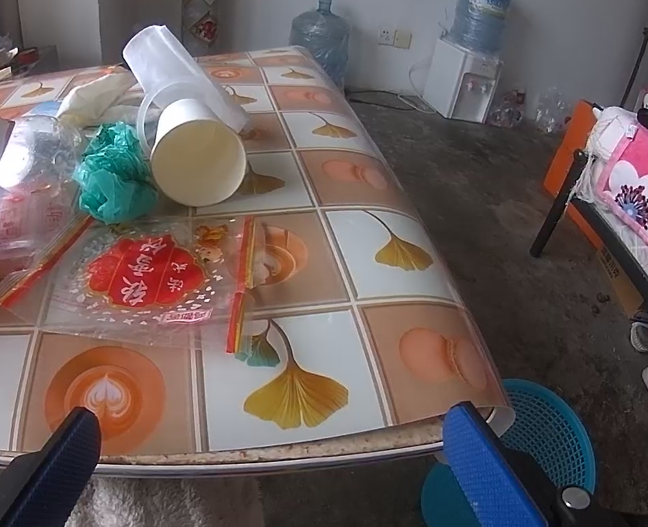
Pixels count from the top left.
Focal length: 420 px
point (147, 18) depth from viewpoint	59.1 inches.
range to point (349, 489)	25.4 inches.
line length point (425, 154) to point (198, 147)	57.3 inches.
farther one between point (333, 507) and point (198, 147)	Point (333, 507).
